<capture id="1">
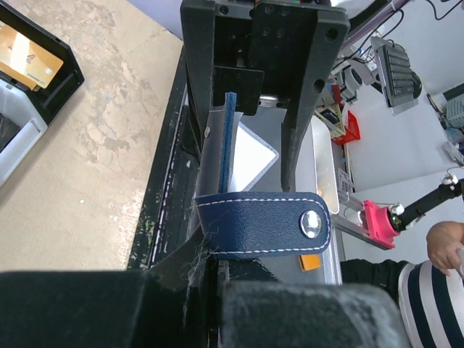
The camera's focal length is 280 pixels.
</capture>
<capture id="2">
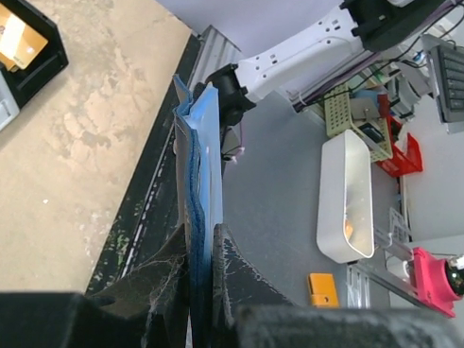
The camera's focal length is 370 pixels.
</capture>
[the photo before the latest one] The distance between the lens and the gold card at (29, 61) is 43 cm.
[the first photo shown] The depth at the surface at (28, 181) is 41 cm.
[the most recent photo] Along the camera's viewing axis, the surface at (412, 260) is 103 cm out.
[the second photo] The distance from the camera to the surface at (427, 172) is 308 cm.
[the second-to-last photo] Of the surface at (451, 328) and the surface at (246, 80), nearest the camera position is the surface at (246, 80).
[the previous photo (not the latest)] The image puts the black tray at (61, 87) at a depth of 45 cm.
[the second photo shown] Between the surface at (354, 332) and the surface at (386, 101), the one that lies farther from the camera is the surface at (386, 101).
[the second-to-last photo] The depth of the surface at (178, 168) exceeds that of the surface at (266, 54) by 40 cm.
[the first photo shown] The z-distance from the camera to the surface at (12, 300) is 3 cm.
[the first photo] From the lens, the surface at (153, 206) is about 53 cm away.
